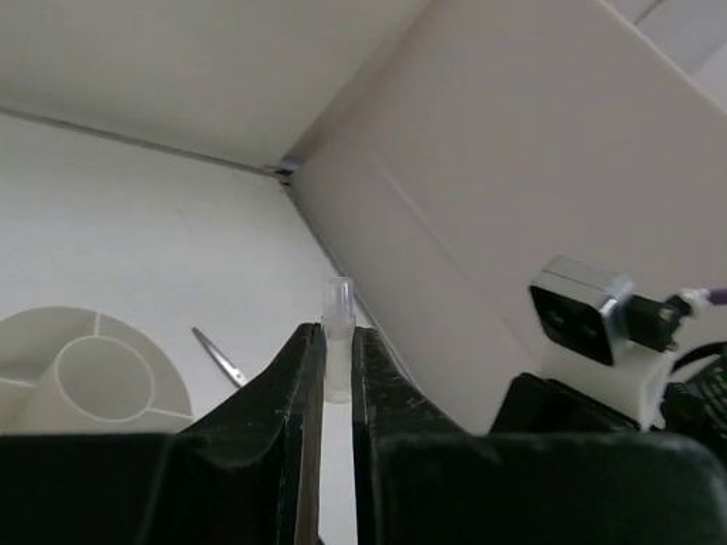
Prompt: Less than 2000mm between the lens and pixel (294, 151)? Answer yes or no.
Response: yes

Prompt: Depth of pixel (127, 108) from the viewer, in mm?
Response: Maybe 697mm.

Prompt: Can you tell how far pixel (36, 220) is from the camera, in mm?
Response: Somewhere near 536mm.

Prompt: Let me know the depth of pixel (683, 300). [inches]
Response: Pixel (683, 300) sits about 9.1in away.

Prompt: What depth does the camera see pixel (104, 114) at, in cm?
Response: That's 68.6cm.

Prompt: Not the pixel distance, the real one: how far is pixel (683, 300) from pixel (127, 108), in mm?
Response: Close to 672mm.

